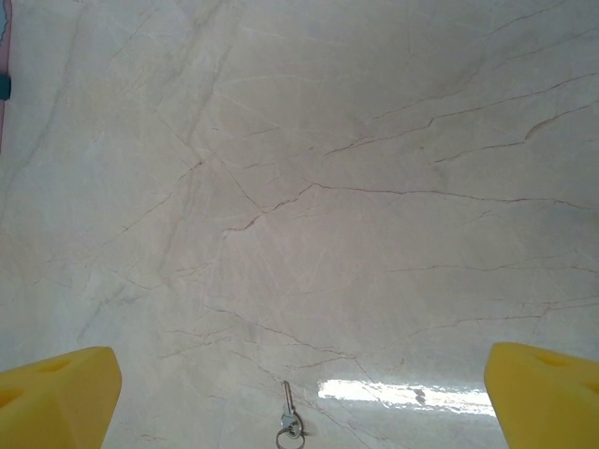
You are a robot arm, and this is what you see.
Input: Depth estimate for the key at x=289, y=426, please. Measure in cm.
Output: Looks like 20.1 centimetres.
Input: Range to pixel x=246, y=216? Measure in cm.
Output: Roughly 20.9 centimetres from the viewpoint.
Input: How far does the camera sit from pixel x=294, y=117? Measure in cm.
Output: Pixel x=294, y=117 sits about 18.5 centimetres away.
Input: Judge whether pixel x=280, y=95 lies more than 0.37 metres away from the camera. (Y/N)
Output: N
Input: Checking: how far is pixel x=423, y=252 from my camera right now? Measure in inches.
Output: It's about 6.1 inches away.
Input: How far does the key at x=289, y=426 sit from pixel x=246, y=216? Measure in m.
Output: About 0.118 metres, straight-line.
